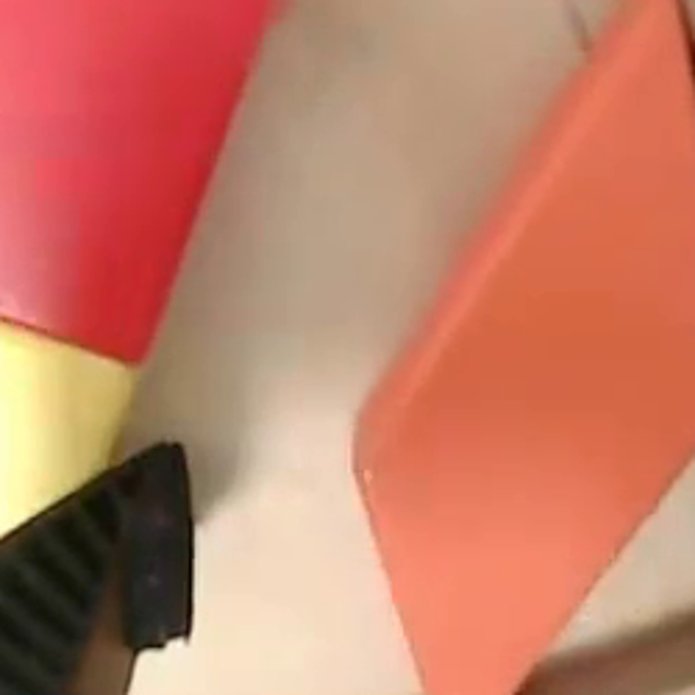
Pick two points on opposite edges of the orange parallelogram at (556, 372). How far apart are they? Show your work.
Actual size ≈ 2.6 cm
Endpoints: (441, 295), (688, 460)
Size in the image = sqrt((688 - 441)^2 + (460 - 295)^2) = 297 px
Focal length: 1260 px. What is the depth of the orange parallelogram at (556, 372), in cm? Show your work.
Distance = focal length * actual size / size in the image = 1260 * 2.6 / 297 = 11.0 cm
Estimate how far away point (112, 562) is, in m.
0.108
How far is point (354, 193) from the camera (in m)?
0.114
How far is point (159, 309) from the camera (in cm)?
11.6
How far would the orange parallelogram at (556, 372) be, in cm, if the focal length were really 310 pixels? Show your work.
Distance = focal length * actual size / size in the image = 310 * 2.6 / 297 = 2.7 cm
